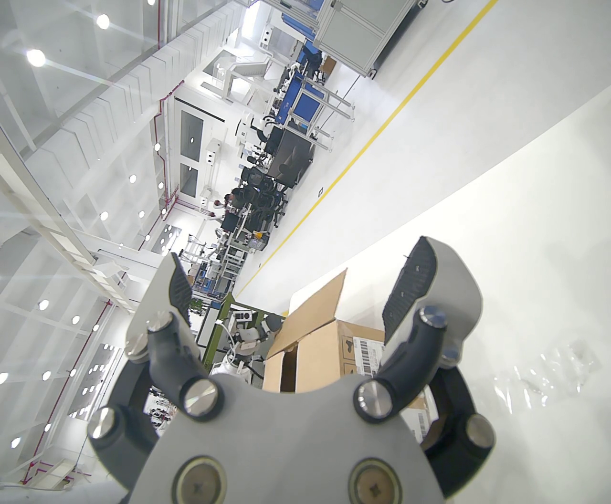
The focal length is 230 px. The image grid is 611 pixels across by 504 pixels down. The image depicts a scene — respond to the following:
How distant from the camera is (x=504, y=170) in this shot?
34.1 cm

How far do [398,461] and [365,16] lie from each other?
3.52 metres

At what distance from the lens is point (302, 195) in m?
3.85

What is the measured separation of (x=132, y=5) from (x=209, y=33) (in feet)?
5.54

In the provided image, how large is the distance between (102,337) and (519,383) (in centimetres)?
723.2

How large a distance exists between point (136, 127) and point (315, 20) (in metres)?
3.41

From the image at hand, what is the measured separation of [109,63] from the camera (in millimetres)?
3255

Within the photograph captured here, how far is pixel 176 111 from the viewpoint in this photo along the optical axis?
209.55 inches

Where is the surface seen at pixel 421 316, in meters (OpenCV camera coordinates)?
(0.040, 0.024, 0.071)

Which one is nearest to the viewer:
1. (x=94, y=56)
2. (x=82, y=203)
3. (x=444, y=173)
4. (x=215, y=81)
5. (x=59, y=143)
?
(x=444, y=173)

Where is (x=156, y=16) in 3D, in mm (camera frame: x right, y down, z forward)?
(-2440, -3935, 3652)

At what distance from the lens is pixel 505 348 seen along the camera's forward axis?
267 millimetres

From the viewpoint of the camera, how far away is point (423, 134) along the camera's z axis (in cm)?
157.8

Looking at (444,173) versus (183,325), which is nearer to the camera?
(183,325)

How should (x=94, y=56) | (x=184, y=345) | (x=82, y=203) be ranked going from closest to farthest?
(x=184, y=345) < (x=94, y=56) < (x=82, y=203)

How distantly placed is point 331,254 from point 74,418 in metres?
6.43

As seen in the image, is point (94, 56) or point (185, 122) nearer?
point (94, 56)

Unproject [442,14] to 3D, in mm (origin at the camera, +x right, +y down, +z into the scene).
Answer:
(1362, -2090, 1870)

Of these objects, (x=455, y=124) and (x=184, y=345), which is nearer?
(x=184, y=345)

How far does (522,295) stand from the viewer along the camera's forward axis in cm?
26.8

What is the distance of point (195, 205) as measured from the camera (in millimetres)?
5763

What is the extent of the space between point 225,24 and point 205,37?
0.84 m

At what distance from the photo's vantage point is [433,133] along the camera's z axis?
1.49m
